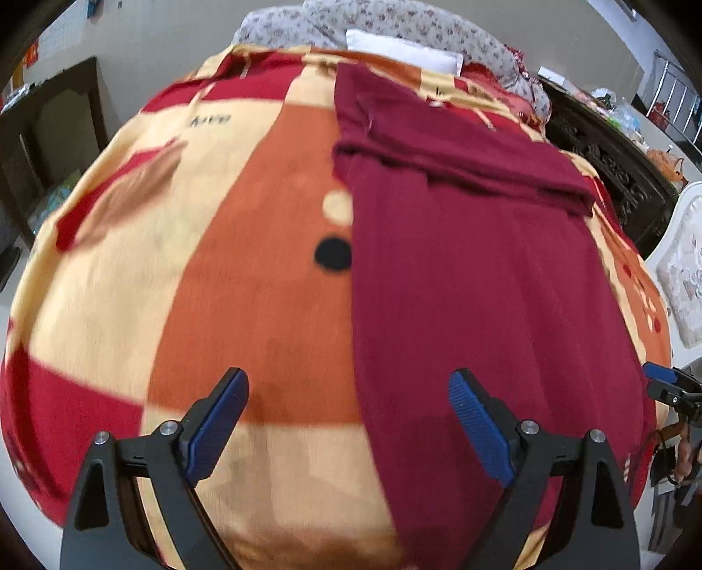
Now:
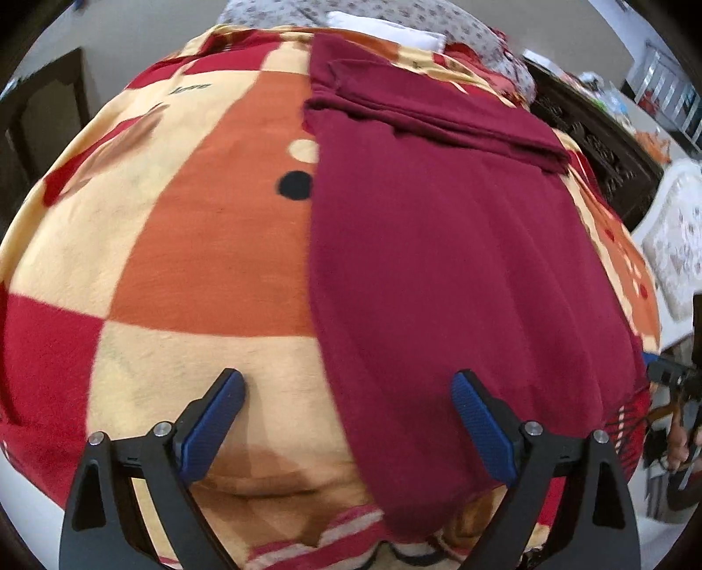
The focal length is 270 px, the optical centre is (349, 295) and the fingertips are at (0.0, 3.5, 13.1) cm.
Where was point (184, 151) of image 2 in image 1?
[208, 205]
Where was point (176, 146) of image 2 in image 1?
[199, 198]
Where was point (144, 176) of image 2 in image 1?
[167, 234]
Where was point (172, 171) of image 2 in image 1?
[198, 231]
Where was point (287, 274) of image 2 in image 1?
[330, 359]
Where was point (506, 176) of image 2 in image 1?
[533, 225]
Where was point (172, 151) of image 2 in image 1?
[195, 205]
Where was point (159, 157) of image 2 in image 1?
[182, 212]
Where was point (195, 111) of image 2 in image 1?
[217, 152]
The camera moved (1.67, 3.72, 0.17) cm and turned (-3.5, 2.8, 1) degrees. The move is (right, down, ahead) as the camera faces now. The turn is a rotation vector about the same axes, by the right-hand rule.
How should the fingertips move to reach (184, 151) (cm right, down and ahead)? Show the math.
In image 1: (208, 205)
Lens distortion: too large to triangulate
Depth by eye ≈ 15.8 cm
Right of the camera ≈ -12.8 cm
Down from the camera ≈ -11.2 cm
Offset = (right, down, depth) - fingertips = (-12.8, -11.2, 15.8) - (0.0, 3.5, 13.1) = (-12.8, -14.7, 2.7) cm
Would the fingertips close on that exact spot? no
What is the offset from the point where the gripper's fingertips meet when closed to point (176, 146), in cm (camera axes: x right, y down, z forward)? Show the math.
In image 1: (199, 198)
Lens distortion: too large to triangulate
Depth by eye ≈ 15.7 cm
Right of the camera ≈ -13.7 cm
Down from the camera ≈ -11.8 cm
Offset = (right, down, depth) - fingertips = (-13.7, -11.8, 15.7) - (0.0, 3.5, 13.1) = (-13.7, -15.3, 2.6) cm
Would the fingertips close on that exact spot? no
